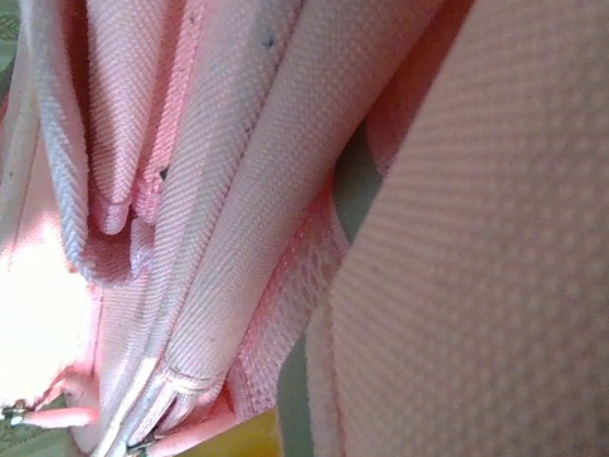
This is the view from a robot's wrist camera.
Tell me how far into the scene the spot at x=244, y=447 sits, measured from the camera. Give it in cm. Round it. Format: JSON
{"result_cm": 7}
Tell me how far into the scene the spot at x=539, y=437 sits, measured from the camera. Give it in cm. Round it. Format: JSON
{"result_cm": 5}
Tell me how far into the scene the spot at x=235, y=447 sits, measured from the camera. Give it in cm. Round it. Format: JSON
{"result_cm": 7}
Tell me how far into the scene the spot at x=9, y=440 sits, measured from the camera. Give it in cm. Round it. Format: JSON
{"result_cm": 69}
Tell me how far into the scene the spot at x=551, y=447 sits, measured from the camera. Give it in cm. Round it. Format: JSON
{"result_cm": 4}
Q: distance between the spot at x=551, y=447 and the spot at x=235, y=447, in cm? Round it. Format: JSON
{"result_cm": 4}
